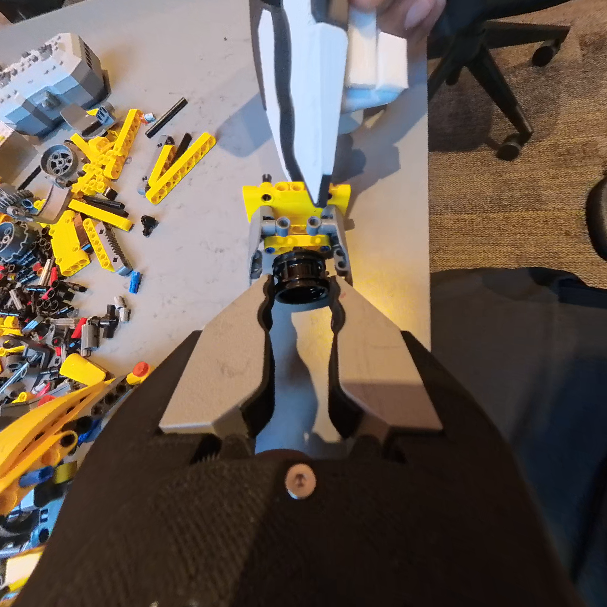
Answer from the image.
**Question:** I want to know how far the black wheel hub at (x=300, y=279) is from the camera. (in centimeters) Answer in JSON.
**Answer:** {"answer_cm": 12.8}

**Question:** How far is the black wheel hub at (x=300, y=279) located from the grey table at (x=203, y=262) (centimeters)? Answer in JSON.
**Answer:** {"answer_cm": 8.8}

**Question:** the point at (x=430, y=253) vs the grey motor block at (x=49, y=82), which is further away
Answer in JSON.
**Answer:** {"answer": "point at (x=430, y=253)"}

